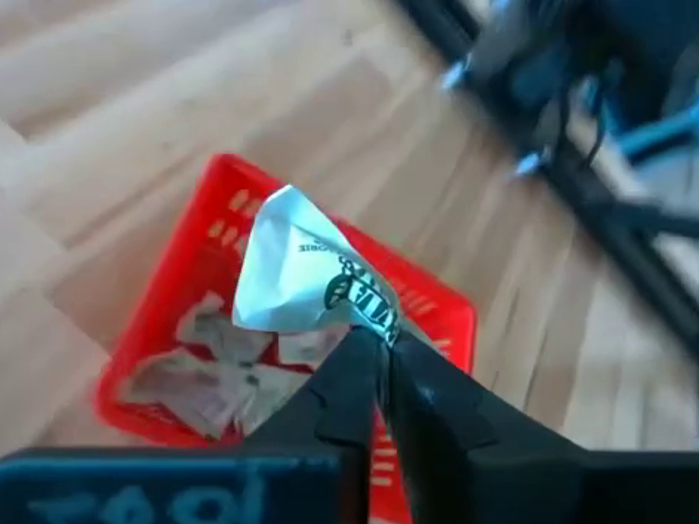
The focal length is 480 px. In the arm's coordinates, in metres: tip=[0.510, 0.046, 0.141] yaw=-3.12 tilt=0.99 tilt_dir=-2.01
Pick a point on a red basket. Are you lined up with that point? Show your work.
Red basket: at (200, 264)
Where the gripper would land if lowered straight down: (195, 438)
Gap right in the picture ~ -0.010 m
Gap up in the picture ~ 0.080 m
Picture right, in the arm's axes = (cos(yaw), sin(yaw)) = (cos(-3.12), sin(-3.12)) = (-1.000, -0.022)
Picture up, in the arm's axes = (-sin(yaw), cos(yaw)) = (0.022, -1.000)
Move = gap right * picture right + gap up * picture up = -0.010 * (-1.000, -0.022) + 0.080 * (0.022, -1.000) = (0.012, -0.080) m
Target = tip + move = (0.510, 0.046) + (0.012, -0.080) = (0.522, -0.034) m
Length of the move = sqrt(0.012**2 + (-0.080)**2) = 0.081 m
Lined up (within 0.02 m)? 0.081 >= 0.02, so no
